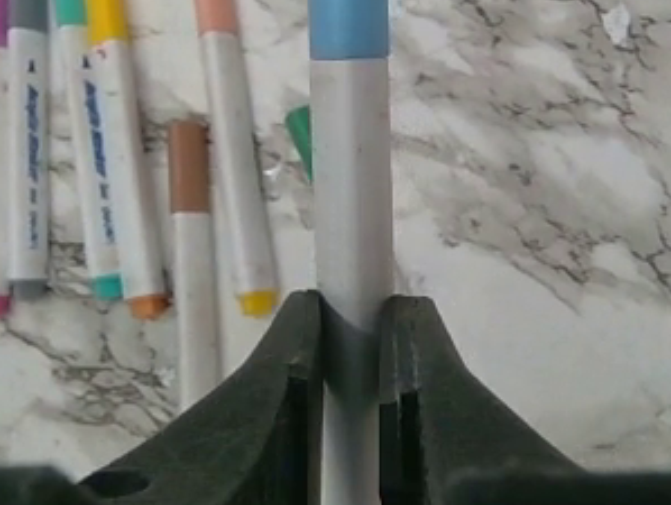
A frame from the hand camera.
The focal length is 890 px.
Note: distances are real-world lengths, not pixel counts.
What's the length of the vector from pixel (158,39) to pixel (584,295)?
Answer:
around 0.166 meters
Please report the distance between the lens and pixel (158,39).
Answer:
around 0.304 meters
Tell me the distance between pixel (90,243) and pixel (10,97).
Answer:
around 0.059 meters
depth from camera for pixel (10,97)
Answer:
around 0.304 meters
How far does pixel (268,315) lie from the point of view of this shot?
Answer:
around 0.288 meters
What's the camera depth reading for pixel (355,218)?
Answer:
around 0.137 meters
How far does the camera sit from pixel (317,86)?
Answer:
around 0.135 meters
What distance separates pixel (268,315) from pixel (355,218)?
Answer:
around 0.156 meters
